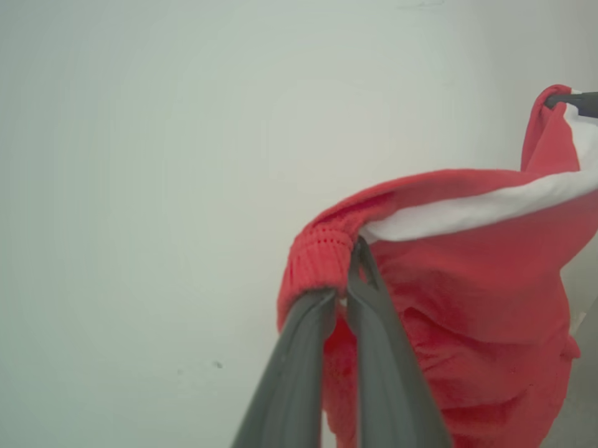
How far is point [30, 348] from me, looking through this camera? (Unit: metres)
0.248
I want to know how far point [240, 240] is from the camera. (Unit: metres)
0.311
Point [5, 168] to point [141, 371], how far? (Unit: metres)
0.193
please estimate depth for point [323, 163]
(Unit: metres)
0.348
Distance of point [5, 168] from the lens? (Unit: metres)
0.245
Give me the range from the camera to point [388, 138]. (Unit: metres)
0.385
how far apart point [388, 138] and point [30, 348]
(Unit: metres)
0.412
Check whether the distance from the camera to point [141, 371] is below 0.53 m.
yes
